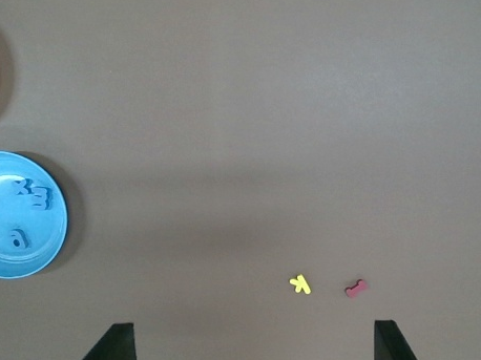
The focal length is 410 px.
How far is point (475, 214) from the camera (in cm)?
61.9
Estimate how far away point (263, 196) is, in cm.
62.4
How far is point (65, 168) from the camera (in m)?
0.62
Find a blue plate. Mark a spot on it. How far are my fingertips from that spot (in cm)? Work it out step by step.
Where the fingertips would meet: at (254, 329), depth: about 16.4 cm
Blue plate: at (4, 210), depth: about 63.0 cm
Forward = object depth - fingertip depth = 63.0 - 16.4 = 46.6 cm
Right of the fingertips: about -42.3 cm
Down from the fingertips: about -1.4 cm
Distance = sqrt(forward^2 + right^2 + down^2) = sqrt(46.6^2 + (-42.3)^2 + (-1.4)^2) = 63.0 cm
